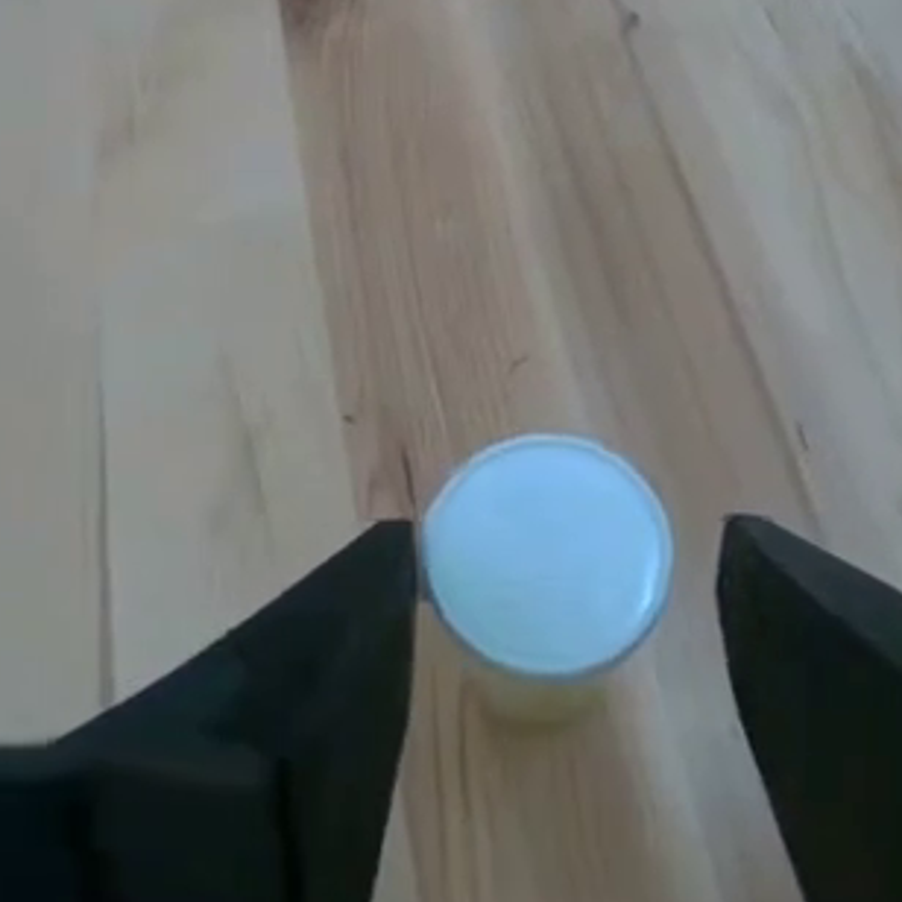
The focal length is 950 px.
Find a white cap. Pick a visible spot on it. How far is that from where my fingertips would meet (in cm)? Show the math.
Where the fingertips would meet: at (571, 557), depth ~ 10.9 cm
White cap: at (543, 540), depth ~ 9.9 cm
Forward = object depth - fingertip depth = 9.9 - 10.9 = -1.0 cm
Right of the fingertips ~ -0.4 cm
Down from the fingertips ~ -0.3 cm
Straight-line distance = sqrt(forward**2 + right**2 + down**2) = sqrt((-1.0)**2 + (-0.4)**2 + (-0.3)**2) = 1.1 cm
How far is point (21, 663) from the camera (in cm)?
15.8
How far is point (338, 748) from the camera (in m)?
0.070
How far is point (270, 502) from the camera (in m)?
0.168
